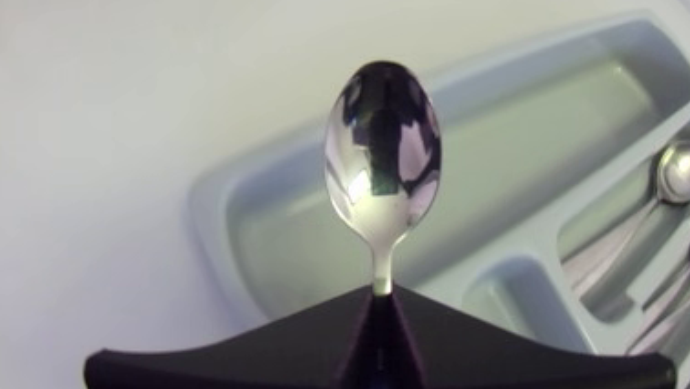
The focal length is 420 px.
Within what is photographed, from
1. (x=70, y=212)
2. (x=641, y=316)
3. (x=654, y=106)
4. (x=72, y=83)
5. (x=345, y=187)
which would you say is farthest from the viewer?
(x=654, y=106)

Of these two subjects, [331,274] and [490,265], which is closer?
[490,265]

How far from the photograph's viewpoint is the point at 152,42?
0.778 ft

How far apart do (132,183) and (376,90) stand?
0.16m

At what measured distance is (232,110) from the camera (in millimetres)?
224

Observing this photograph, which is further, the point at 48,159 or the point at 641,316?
the point at 48,159

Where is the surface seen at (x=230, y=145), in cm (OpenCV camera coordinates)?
(-6.1, -2.6, 21.5)

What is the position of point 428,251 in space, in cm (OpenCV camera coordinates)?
(4.1, 2.8, 20.2)

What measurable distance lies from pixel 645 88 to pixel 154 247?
1.215ft

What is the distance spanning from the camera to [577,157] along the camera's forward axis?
23.9cm

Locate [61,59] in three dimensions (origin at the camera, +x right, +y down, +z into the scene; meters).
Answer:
(-0.197, -0.089, 0.224)

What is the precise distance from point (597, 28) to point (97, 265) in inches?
12.85

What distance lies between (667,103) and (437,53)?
0.20 metres

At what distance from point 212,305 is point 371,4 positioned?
0.22 metres

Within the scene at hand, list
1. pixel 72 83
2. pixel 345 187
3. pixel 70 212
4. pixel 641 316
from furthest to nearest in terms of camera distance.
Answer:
pixel 72 83 → pixel 70 212 → pixel 641 316 → pixel 345 187

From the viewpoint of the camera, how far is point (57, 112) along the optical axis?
0.687 feet

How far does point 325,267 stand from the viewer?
193 millimetres

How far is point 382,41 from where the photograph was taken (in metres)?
0.26

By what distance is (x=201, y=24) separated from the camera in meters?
0.25

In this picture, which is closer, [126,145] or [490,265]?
[490,265]

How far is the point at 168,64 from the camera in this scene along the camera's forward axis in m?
0.23

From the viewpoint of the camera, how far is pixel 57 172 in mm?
195

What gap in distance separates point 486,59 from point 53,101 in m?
0.26
